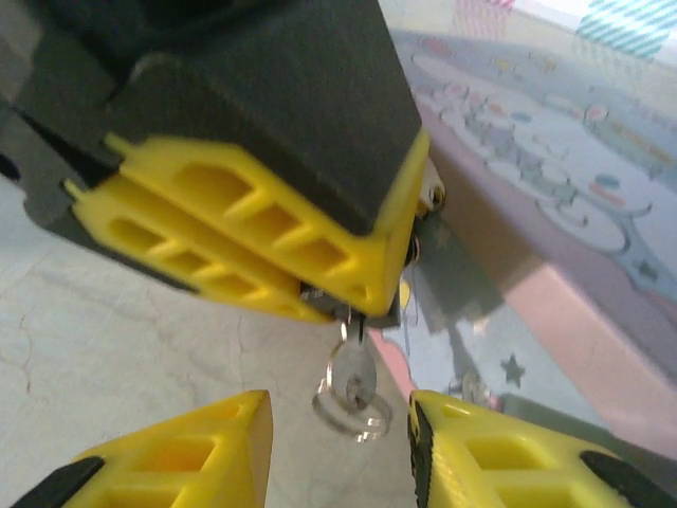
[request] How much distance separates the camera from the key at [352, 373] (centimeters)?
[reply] 9.9cm
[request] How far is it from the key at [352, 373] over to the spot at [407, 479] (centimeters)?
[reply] 6.3cm
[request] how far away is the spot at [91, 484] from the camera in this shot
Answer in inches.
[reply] 2.3in
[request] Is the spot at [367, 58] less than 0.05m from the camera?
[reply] No
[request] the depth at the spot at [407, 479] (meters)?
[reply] 0.136m
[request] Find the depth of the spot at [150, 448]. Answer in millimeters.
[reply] 68mm
